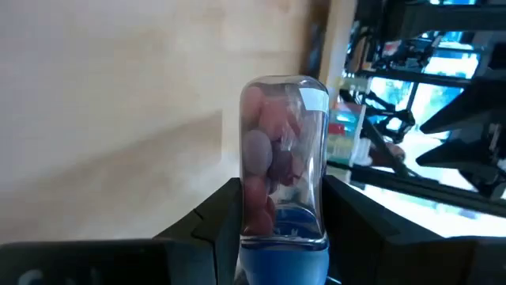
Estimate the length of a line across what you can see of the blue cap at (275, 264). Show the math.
True size ≈ 3.1 cm
Opposite edges: (242, 265), (328, 264)
Size in pixels = √((328 − 242)² + (265 − 264)²) = 86 px
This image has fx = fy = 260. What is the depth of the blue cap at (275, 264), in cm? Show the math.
Distance from the camera = focal length × true size / size in pixels = 260 × 3.1 / 86 = 9.4 cm
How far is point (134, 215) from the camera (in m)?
0.143
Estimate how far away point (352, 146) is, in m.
0.427
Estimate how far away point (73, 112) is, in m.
0.101
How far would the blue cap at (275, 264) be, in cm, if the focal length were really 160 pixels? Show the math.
Distance from the camera = focal length × true size / size in pixels = 160 × 3.1 / 86 = 5.8 cm
